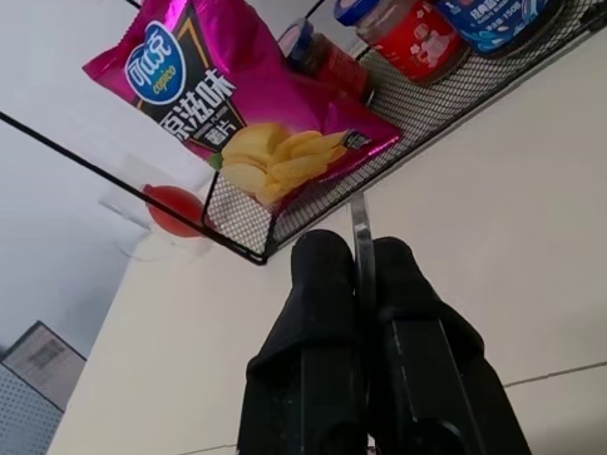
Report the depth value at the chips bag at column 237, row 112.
0.321 m.

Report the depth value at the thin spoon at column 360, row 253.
0.085 m.

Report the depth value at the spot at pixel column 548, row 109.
0.248 m.

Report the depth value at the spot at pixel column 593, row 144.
0.215 m.

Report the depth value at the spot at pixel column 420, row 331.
0.068 m.

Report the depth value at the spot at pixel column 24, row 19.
0.561 m.

